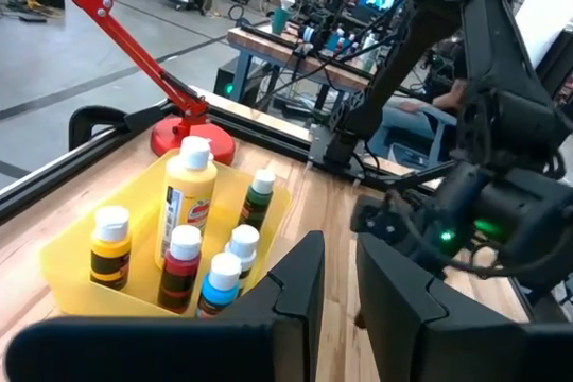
How far from the camera would you say the green bottle at [259, 195] is? Tell me briefly.

Estimated at 45.2 cm.

How far apart sideways are the gripper tips and the green bottle at [259, 195], and in what direction? Tell me briefly.

7.8 cm left, more or less.

